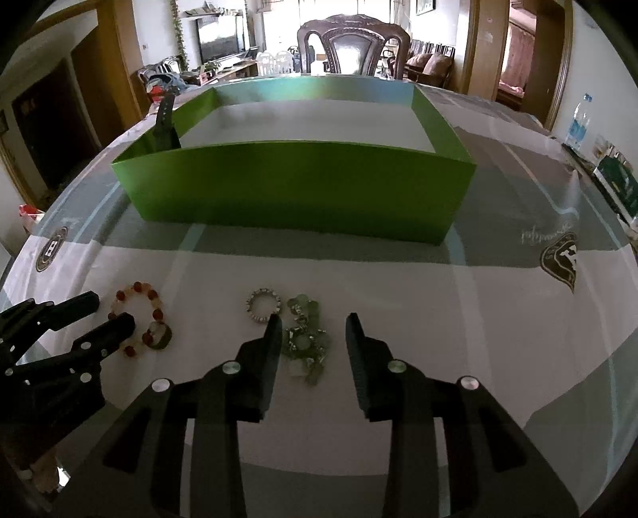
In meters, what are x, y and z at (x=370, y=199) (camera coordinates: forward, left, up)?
(0.148, -0.034, 0.037)

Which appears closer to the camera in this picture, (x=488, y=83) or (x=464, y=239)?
(x=464, y=239)

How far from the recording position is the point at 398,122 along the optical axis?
0.778ft

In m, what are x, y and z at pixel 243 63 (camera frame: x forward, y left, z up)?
(3.383, 1.346, 3.673)

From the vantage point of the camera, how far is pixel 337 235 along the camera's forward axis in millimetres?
178

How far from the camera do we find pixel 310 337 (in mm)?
133

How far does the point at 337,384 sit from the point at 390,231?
107 mm

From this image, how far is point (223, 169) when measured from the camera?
0.470ft

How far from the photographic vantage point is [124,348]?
0.12m

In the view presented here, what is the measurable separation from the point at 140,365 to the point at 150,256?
0.309 ft

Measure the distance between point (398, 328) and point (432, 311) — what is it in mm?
26

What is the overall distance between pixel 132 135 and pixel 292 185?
53.7 cm

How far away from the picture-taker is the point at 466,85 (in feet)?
4.57

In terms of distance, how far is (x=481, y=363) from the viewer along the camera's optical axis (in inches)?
4.50

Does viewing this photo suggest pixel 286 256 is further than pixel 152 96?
No

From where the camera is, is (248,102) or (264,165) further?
(248,102)

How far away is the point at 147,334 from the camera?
128 mm
